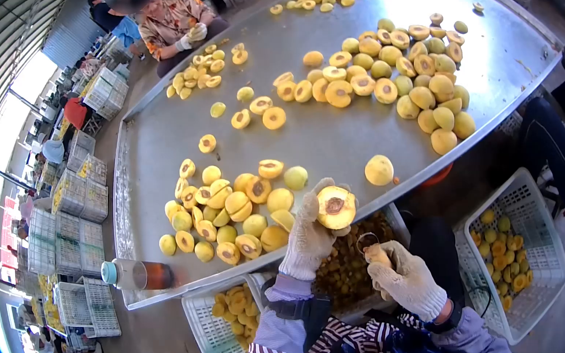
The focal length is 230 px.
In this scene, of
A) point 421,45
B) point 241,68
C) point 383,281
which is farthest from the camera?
point 241,68

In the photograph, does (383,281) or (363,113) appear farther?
(363,113)

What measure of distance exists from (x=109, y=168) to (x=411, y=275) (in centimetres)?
272.1

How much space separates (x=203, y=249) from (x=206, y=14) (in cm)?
127.4

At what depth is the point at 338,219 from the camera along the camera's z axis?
1.121ft

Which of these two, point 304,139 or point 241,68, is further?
point 241,68

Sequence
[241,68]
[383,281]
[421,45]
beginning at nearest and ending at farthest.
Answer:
[383,281] → [421,45] → [241,68]

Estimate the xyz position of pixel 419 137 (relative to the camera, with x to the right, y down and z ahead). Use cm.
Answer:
(35.1, -9.7, 49.3)

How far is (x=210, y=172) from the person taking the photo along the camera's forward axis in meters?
0.675

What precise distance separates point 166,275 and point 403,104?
2.908ft

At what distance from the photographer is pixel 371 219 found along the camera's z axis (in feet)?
2.399

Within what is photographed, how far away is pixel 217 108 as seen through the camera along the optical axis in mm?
775

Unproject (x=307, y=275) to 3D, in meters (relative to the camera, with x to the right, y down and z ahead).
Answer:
(0.040, 0.159, 0.336)

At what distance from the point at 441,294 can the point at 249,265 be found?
1.359 feet

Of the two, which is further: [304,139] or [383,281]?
[304,139]

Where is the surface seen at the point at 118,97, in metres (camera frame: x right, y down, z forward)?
(-2.286, -1.061, 2.345)

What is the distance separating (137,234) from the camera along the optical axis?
2.593ft

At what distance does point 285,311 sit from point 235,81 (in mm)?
809

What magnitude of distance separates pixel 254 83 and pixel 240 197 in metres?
0.450

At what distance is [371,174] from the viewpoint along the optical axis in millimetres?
479

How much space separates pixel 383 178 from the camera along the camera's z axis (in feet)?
1.536

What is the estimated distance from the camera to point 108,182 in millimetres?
1885

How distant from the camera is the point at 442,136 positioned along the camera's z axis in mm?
426
